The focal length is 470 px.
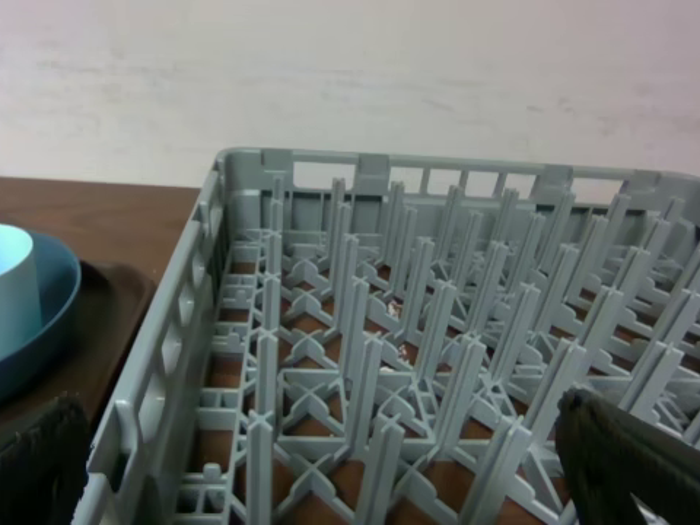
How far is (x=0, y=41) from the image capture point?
19.44 inches

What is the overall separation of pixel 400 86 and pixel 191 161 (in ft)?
0.882

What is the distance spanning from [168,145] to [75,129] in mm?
113

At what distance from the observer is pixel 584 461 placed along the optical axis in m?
0.090

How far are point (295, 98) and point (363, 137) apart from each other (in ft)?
0.311

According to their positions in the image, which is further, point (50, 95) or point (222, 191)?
point (50, 95)

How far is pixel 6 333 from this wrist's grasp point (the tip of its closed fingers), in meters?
0.270

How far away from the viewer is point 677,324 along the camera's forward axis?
28.3 centimetres

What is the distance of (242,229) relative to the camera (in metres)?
0.326

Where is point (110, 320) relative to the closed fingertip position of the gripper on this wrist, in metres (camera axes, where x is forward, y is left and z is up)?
(0.268, 0.183, -0.011)

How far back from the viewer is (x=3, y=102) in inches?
20.69

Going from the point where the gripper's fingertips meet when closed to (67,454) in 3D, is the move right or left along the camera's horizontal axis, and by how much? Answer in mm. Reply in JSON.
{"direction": "left", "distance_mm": 45}

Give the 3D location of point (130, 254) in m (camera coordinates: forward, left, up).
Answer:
(0.448, 0.216, 0.008)

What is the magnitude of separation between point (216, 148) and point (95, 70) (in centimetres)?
15.9

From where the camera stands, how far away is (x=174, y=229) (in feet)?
1.646

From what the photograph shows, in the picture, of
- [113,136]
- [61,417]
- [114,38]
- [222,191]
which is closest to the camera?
[61,417]

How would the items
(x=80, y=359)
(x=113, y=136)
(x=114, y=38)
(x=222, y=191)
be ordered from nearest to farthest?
(x=222, y=191) < (x=80, y=359) < (x=114, y=38) < (x=113, y=136)

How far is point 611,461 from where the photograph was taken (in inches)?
3.24

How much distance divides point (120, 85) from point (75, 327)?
12.43 inches

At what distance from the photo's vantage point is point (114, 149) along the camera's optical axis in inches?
22.23

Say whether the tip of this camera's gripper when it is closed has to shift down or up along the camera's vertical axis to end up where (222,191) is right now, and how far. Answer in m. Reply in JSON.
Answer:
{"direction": "up", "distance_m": 0.079}

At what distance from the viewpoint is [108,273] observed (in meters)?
0.414

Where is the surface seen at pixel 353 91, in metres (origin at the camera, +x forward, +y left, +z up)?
(0.551, -0.003, 0.199)

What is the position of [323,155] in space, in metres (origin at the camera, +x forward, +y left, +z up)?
(0.317, 0.019, 0.072)

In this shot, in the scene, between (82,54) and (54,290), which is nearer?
(54,290)

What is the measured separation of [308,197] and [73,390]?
0.671 ft

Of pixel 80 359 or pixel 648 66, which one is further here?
pixel 648 66
